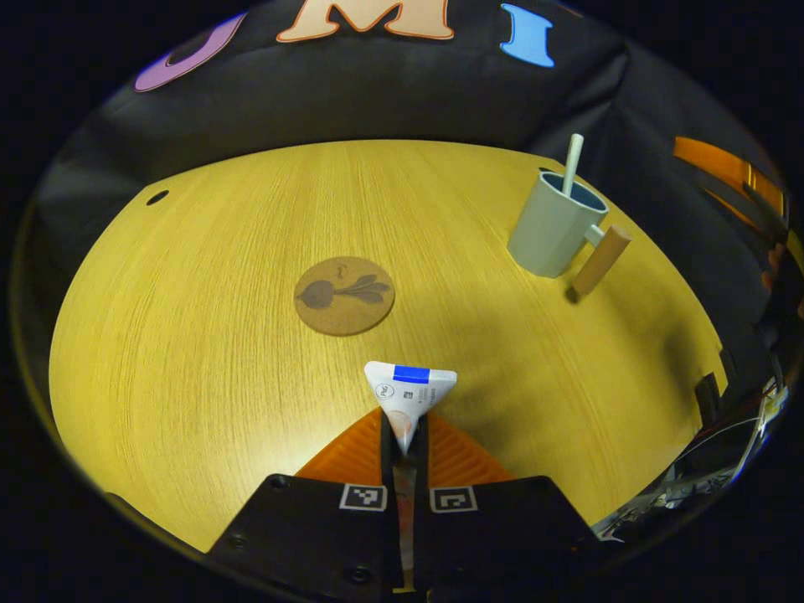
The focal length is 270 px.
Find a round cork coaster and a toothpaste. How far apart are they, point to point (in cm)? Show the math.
Round cork coaster: at (345, 291), depth: about 22.2 cm
Toothpaste: at (412, 388), depth: about 13.1 cm
Difference in the image plane: about 8.2 cm
Depth difference = 22.2 - 13.1 = 9.1 cm
Straight-line distance = sqrt(difference in the image plane^2 + depth difference^2) = sqrt(8.2^2 + 9.1^2) = 12.2 cm
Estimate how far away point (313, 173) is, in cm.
36.6
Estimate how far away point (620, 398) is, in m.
0.185
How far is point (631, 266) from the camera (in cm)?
33.5
